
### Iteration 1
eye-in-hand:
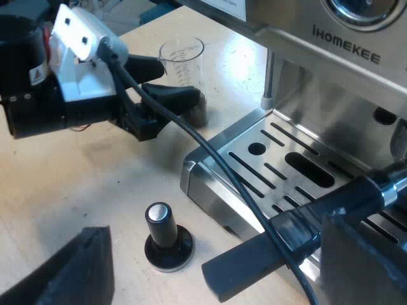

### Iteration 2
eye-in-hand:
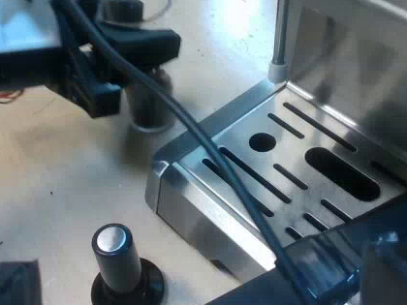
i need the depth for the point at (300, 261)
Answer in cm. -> 22.6 cm
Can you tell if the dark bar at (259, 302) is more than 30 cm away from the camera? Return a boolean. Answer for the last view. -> false
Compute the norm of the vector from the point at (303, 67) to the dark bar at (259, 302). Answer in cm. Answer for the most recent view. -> 23.8 cm

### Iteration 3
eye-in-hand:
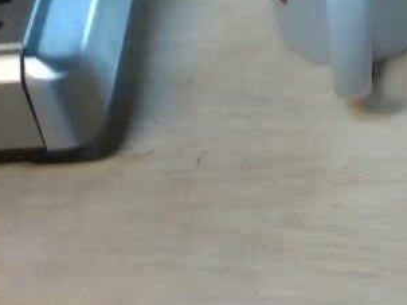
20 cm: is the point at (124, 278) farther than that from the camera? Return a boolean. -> true
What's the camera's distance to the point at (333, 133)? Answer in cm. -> 36.5 cm
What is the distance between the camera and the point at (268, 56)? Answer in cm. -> 40.4 cm
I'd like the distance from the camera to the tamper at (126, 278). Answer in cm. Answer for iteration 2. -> 36.6 cm
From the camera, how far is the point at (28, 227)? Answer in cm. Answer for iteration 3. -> 37.1 cm
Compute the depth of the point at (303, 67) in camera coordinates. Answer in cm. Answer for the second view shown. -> 42.2 cm
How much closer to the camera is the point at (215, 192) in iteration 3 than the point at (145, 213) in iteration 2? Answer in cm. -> 8.9 cm
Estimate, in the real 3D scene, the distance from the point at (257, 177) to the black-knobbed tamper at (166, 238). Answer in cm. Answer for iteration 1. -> 10.7 cm
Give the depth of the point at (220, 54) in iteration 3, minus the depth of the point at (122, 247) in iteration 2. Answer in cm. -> 6.7 cm
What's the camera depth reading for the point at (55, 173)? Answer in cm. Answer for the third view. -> 38.7 cm
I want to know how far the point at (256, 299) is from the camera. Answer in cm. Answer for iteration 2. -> 22.2 cm
